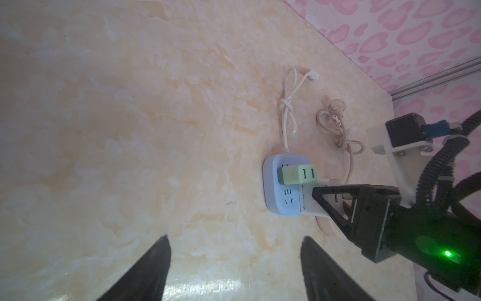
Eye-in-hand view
gripper opening for the green adapter at (293, 174) - 2.5cm
the green adapter at (293, 174) maximum length - 5.7cm
the green adapter at (293, 174) distance to camera - 25.2cm
